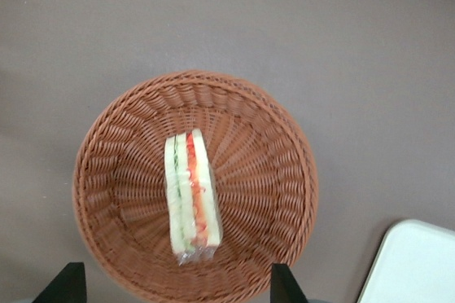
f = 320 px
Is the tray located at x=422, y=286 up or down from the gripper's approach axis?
Move down.
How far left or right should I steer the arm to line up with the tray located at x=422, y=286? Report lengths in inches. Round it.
Something like 13 inches right.
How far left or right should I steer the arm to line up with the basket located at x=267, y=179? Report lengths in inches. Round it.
Something like 4 inches right.
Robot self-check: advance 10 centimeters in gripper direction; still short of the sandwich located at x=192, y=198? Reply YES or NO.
YES
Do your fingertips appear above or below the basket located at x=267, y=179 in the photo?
In the photo, the fingertips are below the basket located at x=267, y=179.
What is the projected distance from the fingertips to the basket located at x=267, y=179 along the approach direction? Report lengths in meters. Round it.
Close to 0.25 meters.
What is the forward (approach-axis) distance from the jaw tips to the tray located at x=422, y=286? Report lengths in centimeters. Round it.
Roughly 25 centimeters.
